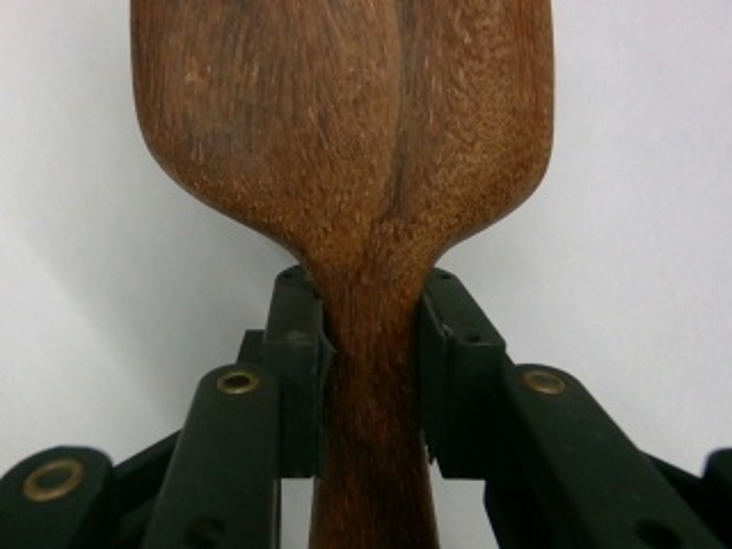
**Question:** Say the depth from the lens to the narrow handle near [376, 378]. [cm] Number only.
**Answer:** 8

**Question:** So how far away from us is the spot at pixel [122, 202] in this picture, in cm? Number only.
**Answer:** 14

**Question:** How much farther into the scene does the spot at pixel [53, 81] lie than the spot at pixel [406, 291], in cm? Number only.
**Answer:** 7

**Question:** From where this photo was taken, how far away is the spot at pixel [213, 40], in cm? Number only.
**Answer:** 7

